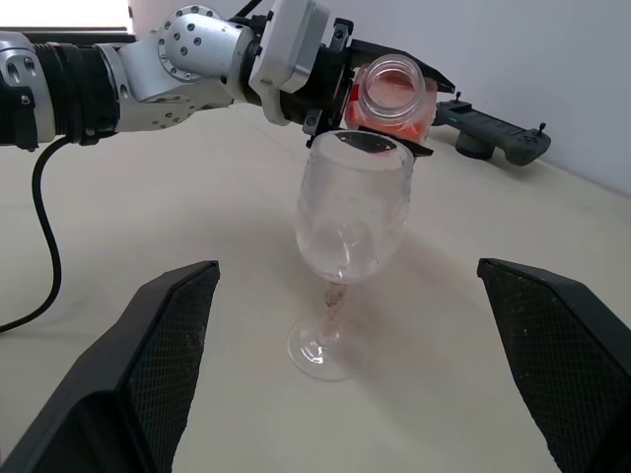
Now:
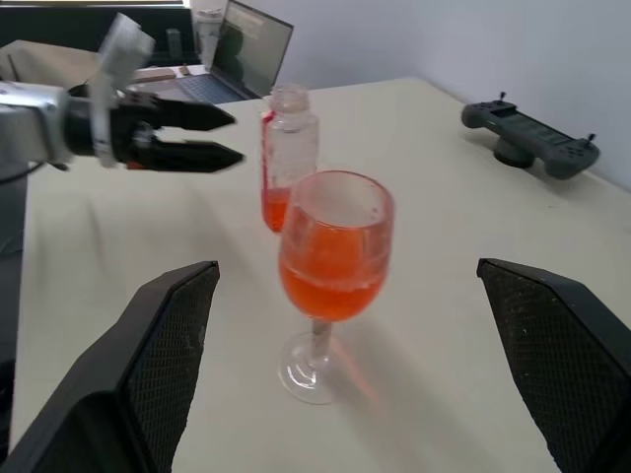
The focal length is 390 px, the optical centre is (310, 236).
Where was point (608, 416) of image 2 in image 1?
on the gripper
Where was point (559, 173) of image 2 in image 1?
[519, 160]
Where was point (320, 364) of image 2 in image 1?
[331, 341]
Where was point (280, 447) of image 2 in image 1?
[303, 425]
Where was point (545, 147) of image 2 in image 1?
[504, 137]
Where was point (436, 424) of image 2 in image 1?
[451, 386]
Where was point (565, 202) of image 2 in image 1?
[526, 186]
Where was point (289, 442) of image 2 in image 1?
[311, 419]
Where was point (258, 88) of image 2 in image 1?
hidden
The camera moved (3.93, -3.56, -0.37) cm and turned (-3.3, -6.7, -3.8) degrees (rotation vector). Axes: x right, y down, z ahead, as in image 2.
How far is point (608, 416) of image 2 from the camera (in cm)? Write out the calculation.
Same point in image 1: it moves with the camera, so can't triangulate
Estimated depth ≈ 6.1 cm
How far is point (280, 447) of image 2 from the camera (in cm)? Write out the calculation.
Same point in image 1: (303, 425)
Lens distortion: small
With the camera's turn undone = (303, 425) rotated by (3.3, 6.7, 3.8) degrees = (337, 399)
Shift in x = 337 − 280 = 57 px
Pixels from centre = 337 − 310 = 27 px
Depth = (focal length × move right − pixels from centre × move ahead) ÷ shift = (390 × 3.93 − 27 × (-0.37)) ÷ 57 = (1532.7 − (-9.99)) ÷ 57 = 1542.69 ÷ 57 = 27.1 cm
